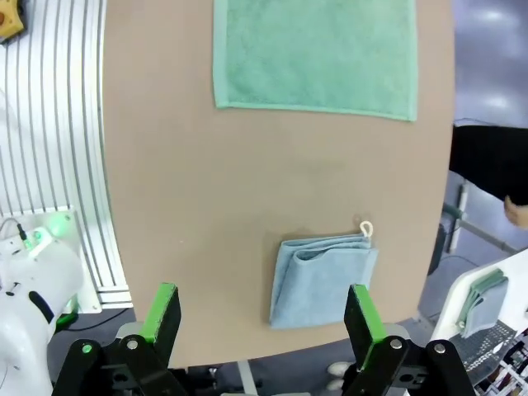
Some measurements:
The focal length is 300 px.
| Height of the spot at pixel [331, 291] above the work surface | 2 centimetres |
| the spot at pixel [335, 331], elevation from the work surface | 0 centimetres |
